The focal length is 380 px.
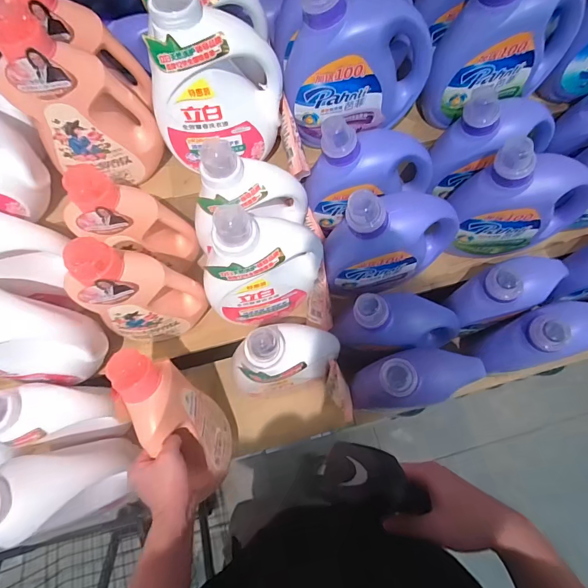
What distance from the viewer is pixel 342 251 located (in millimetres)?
643

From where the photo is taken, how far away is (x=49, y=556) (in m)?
0.966

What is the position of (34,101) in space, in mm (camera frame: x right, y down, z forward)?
(-356, -265, 508)

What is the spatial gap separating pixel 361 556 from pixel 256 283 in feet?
1.220

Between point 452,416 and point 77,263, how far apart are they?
1.492m

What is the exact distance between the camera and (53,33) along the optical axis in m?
0.513

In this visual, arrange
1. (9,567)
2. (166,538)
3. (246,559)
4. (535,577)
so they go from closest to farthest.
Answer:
(535,577) < (166,538) < (246,559) < (9,567)

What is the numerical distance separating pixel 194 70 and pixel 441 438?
157.4 cm

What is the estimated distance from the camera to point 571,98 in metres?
0.744

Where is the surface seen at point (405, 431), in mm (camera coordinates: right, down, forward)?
(442, 538, 1563)

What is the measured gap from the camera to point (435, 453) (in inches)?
62.77

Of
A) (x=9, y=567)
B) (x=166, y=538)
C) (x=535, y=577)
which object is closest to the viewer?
(x=535, y=577)

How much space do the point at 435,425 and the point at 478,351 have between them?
84.9 cm

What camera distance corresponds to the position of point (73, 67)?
0.489 meters

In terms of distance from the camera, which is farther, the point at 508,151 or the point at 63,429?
the point at 63,429

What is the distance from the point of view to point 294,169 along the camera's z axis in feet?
2.063

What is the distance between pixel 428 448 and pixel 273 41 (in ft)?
5.020

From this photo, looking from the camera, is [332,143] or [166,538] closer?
[166,538]

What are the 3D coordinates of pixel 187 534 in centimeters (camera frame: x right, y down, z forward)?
(-13.5, 30.2, 51.1)

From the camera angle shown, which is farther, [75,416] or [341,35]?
[75,416]

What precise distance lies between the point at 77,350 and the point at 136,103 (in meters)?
0.399

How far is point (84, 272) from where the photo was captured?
492 millimetres

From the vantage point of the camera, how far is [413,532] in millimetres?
448
